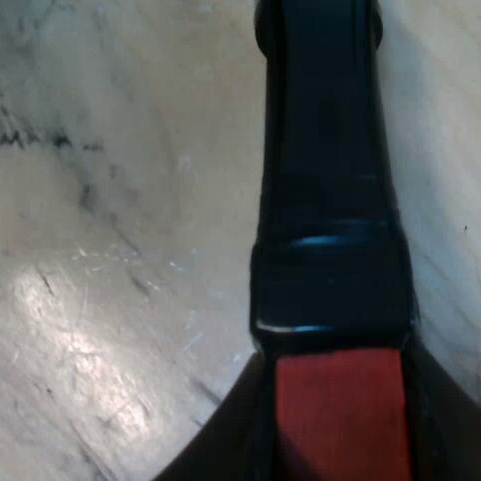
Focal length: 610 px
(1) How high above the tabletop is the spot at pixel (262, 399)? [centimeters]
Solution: 4.0
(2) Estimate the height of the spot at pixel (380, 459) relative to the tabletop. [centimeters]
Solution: 3.8
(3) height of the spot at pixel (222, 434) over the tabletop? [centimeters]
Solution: 4.9
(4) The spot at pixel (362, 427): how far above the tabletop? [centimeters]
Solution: 3.8
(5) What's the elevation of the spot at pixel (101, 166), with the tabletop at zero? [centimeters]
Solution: 0.0
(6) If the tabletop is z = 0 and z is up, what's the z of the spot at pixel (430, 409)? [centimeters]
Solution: 4.4
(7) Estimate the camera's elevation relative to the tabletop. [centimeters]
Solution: 13.0
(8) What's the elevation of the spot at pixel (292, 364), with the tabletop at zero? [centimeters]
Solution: 3.8
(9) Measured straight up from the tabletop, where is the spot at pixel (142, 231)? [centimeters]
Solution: 0.0
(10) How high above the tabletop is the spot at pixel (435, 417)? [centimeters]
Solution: 4.6
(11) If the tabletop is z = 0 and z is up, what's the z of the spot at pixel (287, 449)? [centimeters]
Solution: 3.9
